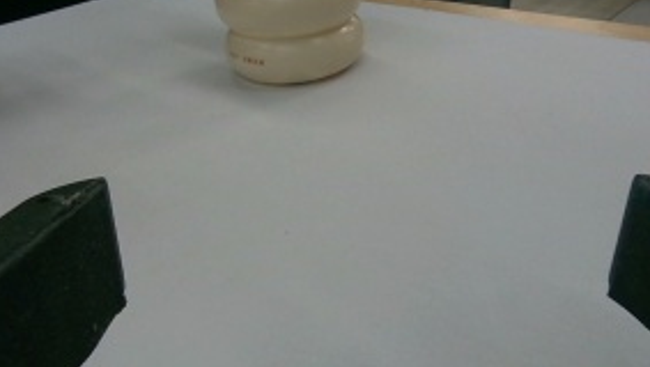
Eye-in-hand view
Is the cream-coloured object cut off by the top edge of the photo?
Yes, its upper part is out of the frame.
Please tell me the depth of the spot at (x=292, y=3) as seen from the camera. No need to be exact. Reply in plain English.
About 32 cm.
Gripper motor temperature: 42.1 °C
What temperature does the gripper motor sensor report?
The gripper motor sensor reports 42.1 °C.
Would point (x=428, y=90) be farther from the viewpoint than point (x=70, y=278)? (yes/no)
Yes.
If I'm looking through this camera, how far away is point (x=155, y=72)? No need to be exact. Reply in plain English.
40 cm, roughly.
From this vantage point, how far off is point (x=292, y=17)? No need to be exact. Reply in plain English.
Depth: 32 cm.
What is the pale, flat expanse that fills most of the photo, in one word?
Tabletop
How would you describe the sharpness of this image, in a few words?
Slightly soft and grainy
